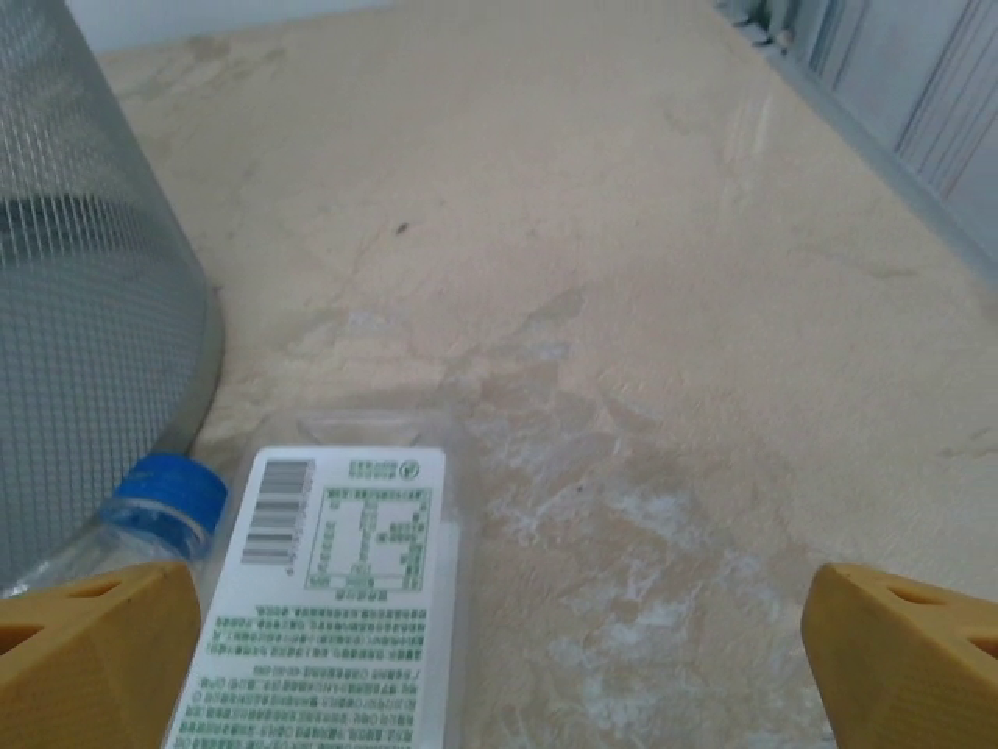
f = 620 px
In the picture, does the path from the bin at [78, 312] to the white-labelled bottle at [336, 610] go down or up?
Down.

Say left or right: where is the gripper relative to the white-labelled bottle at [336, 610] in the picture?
Right.

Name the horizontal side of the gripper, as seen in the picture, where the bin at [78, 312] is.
Left.

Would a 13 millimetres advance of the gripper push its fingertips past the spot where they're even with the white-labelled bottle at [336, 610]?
Nope.

